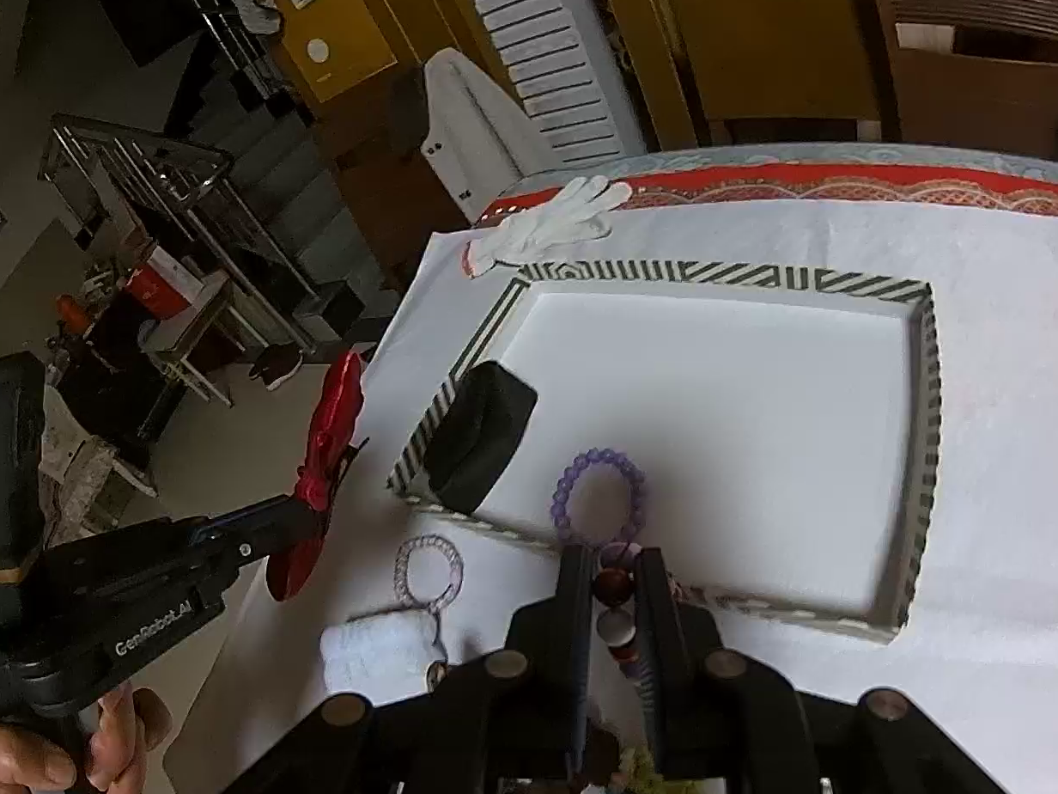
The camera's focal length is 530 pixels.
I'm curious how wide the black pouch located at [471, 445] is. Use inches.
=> Something like 2.1 in.
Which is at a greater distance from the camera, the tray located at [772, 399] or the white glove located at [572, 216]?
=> The farther one is the white glove.
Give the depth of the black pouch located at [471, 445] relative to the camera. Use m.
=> I'd estimate 0.337 m.
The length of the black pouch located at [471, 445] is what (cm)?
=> 10.1 cm or so.
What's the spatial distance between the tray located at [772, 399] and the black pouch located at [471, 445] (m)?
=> 0.196 m
